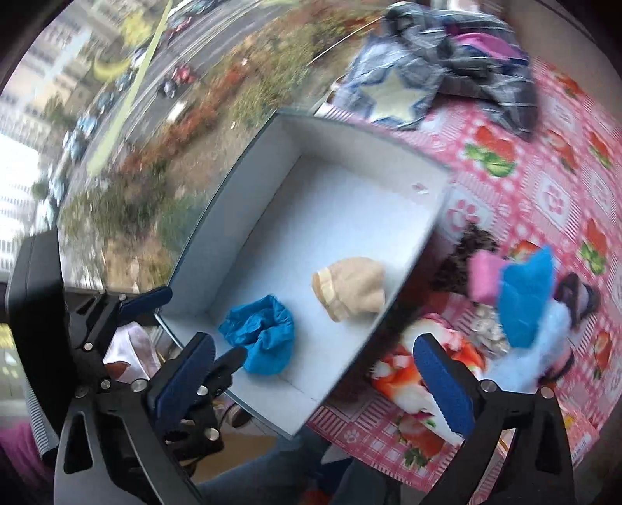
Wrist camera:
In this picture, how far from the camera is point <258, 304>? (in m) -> 0.270 m
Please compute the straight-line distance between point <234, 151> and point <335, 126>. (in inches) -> 73.2 in
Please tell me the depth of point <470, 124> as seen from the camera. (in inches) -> 10.0 in
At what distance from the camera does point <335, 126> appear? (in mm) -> 219 mm
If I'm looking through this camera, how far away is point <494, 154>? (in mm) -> 240 mm
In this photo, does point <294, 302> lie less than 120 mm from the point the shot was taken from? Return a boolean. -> false
